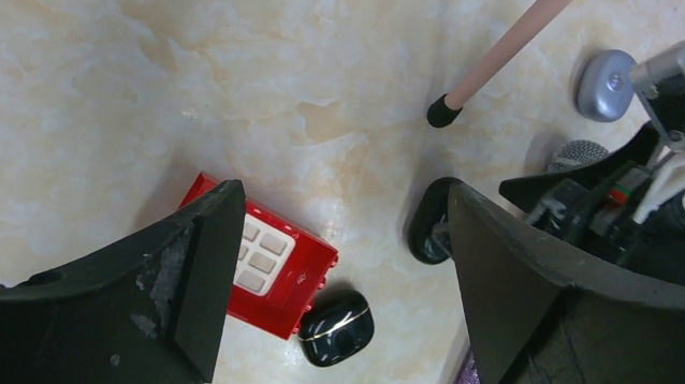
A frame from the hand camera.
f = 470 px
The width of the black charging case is 5.1 cm.
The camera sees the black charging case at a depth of 31.1 cm.
